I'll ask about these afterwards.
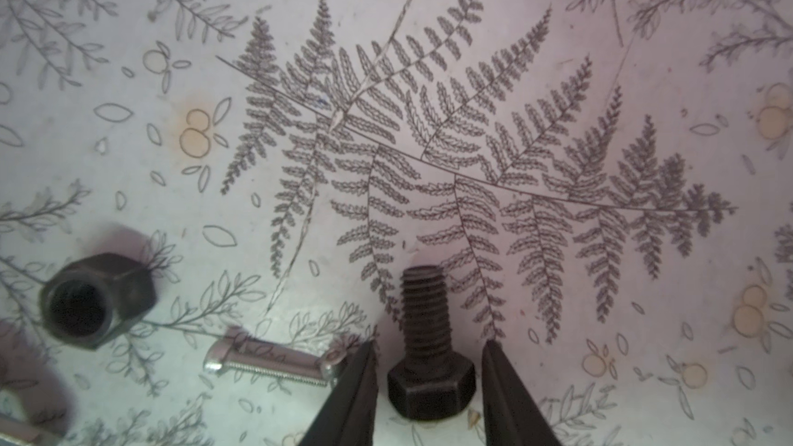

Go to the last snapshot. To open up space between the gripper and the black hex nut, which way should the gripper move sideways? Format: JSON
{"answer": "right"}
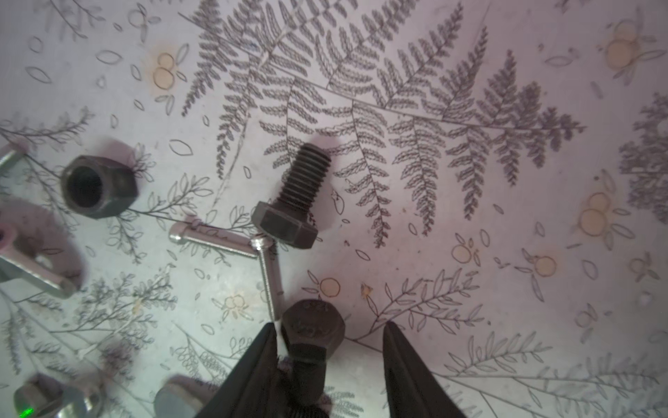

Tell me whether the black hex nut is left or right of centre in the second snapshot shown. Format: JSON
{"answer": "left"}
